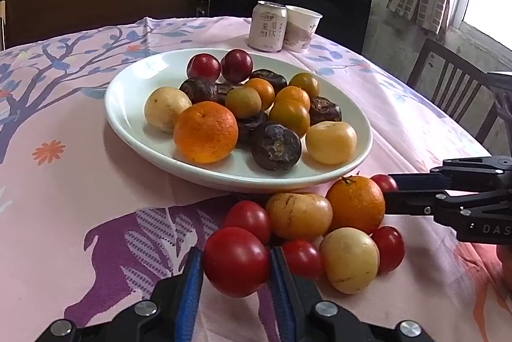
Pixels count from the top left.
Which way, right or left in the image, would the paper cup be shoved if the orange at (206, 130) were pushed straight into it?
A. left B. right
=> B
Wedging a spacer between the orange at (206, 130) and the paper cup, should it be placed just left or right of the orange at (206, 130) in the image?
A. right B. left
=> A
In a depth map coloured red for near and blue for far, would the paper cup be bluer than the red cherry tomato at (234, 258)?
A. no B. yes
=> B
A robot ignoring depth compares the image sizes of the red cherry tomato at (234, 258) and the orange at (206, 130). Would it overestimate or underestimate the true size of the orange at (206, 130) relative to the red cherry tomato at (234, 258)?
A. underestimate B. overestimate
=> A
